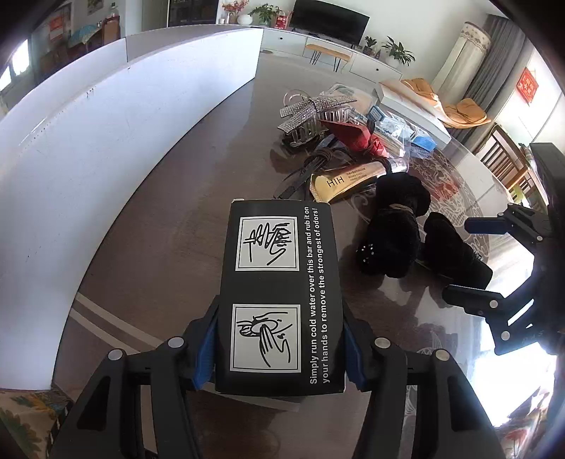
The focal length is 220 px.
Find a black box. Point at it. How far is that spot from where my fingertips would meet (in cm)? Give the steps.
Where the fingertips would meet: at (276, 301), depth ≈ 13.1 cm
Black box: at (279, 341), depth ≈ 8.9 cm
Ahead = object depth - fingertip depth = 8.9 - 13.1 = -4.2 cm
Right of the fingertips ≈ 0.2 cm
Down from the fingertips ≈ 0.8 cm
Distance = √(ahead² + right² + down²) = √((-4.2)² + 0.2² + 0.8²) = 4.3 cm
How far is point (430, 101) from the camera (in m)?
1.190
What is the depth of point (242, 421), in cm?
9.6
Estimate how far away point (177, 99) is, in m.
0.146
